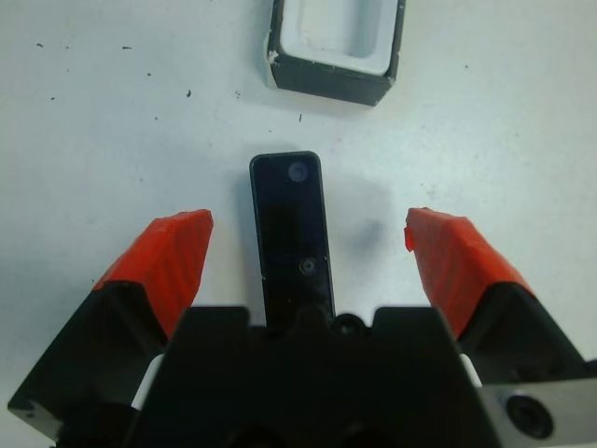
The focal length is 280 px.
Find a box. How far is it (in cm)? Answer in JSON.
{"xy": [326, 78], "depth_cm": 10.5}
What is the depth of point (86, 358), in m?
0.059
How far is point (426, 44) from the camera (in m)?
0.122
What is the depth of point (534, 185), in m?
0.129
